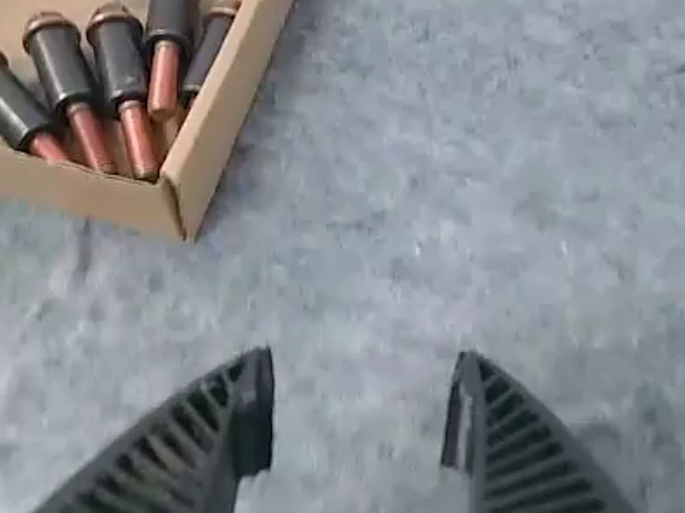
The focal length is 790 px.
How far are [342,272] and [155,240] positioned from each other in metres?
0.064

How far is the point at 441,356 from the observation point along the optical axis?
0.776 ft

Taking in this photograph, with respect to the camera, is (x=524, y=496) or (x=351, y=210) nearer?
(x=524, y=496)

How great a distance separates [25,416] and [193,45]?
142 millimetres

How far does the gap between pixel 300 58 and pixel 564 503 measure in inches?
9.30

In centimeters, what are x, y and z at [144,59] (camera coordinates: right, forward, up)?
(-7.3, 28.6, 7.2)

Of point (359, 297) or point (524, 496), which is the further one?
point (359, 297)

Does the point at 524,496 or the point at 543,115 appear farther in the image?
the point at 543,115

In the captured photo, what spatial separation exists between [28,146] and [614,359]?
0.203 meters

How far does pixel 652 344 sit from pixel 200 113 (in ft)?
0.502

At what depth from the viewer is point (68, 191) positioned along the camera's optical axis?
0.253m

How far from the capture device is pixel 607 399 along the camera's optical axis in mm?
230

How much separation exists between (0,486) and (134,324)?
0.059 metres

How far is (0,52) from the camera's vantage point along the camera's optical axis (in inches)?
10.95

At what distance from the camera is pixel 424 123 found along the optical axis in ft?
0.928

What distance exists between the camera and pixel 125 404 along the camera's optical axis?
0.773ft

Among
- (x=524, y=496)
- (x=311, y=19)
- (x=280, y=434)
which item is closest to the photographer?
(x=524, y=496)

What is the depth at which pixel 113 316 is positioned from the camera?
25.0 cm

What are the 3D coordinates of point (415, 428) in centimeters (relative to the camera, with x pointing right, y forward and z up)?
(2.1, 22.7, -4.9)

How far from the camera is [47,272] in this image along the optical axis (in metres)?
0.258

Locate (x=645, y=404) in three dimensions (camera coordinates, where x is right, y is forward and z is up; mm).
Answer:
(87, 229, -42)

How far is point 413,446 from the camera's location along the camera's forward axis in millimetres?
224

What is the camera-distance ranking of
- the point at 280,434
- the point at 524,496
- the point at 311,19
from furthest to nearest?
the point at 311,19 > the point at 280,434 > the point at 524,496
